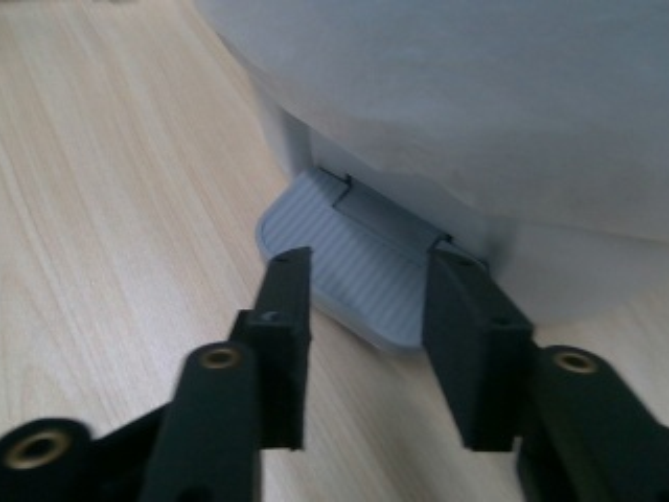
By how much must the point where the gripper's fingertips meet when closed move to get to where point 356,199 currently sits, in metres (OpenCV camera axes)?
(0.001, -0.023, 0.038)

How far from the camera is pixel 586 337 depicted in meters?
0.158

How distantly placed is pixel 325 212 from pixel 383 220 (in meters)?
0.019

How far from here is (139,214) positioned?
18.3cm

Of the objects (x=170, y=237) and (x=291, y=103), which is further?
(x=170, y=237)

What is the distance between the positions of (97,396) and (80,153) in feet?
0.356

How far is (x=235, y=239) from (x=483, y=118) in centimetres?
12.5

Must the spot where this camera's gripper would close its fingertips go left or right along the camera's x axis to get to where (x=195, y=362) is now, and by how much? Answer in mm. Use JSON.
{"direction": "left", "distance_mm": 27}

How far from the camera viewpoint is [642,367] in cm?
15.4

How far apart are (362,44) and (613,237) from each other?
65 mm

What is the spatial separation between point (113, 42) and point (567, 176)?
0.781 feet

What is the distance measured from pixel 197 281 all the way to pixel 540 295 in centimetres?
11.7

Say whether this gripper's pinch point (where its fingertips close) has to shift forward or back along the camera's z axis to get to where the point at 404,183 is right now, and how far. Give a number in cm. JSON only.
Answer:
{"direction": "forward", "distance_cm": 2.2}

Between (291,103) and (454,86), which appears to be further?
(291,103)

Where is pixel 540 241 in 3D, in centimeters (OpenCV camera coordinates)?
(4.7, -0.2, 10.4)

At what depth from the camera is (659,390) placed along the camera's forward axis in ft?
0.493

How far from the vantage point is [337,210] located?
5.85 inches

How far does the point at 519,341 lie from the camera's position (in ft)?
0.236

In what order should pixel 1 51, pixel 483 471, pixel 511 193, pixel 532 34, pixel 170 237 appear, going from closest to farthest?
1. pixel 532 34
2. pixel 511 193
3. pixel 483 471
4. pixel 170 237
5. pixel 1 51

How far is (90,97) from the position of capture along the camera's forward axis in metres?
0.213

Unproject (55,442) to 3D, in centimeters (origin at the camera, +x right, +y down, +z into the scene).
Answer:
(-3.6, 2.4, 5.7)

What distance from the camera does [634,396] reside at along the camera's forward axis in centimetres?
6.2

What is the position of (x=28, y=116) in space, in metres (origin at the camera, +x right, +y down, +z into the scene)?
(-0.144, -0.063, 0.208)

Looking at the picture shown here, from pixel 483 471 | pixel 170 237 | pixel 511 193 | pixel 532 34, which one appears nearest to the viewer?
pixel 532 34

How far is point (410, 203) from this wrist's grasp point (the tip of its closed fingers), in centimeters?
4.1

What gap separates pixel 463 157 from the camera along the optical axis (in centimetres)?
7.6

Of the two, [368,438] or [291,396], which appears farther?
[368,438]
